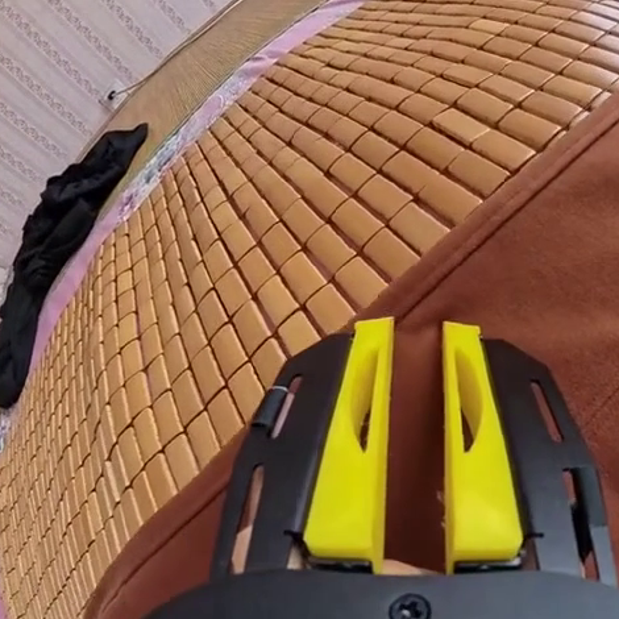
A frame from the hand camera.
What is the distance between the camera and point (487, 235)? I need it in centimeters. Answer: Approx. 20.0 cm
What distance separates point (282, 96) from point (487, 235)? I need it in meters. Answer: Approx. 0.378 m
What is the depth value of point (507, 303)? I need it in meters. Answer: Approx. 0.177 m
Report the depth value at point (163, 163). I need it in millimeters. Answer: Approx. 610 mm
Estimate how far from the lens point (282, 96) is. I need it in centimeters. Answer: Approx. 45.6 cm
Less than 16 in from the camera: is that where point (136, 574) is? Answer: Yes
